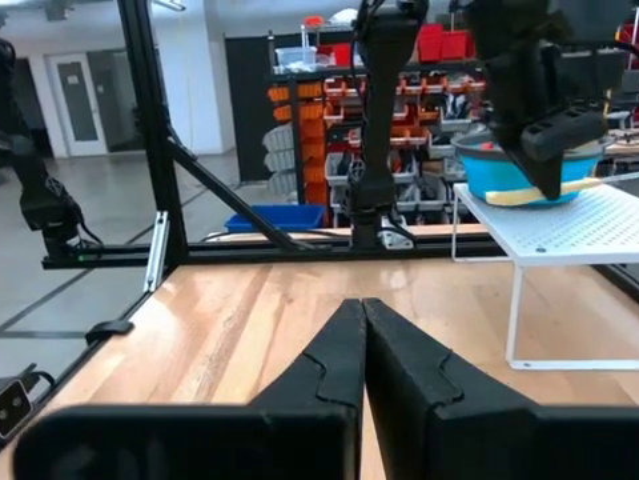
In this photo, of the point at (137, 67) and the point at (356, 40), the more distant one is the point at (137, 67).
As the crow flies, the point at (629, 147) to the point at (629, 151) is 3 cm.
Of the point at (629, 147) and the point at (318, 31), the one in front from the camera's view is the point at (629, 147).
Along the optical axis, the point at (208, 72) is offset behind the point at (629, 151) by 278 cm.
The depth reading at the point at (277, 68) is 261 cm.
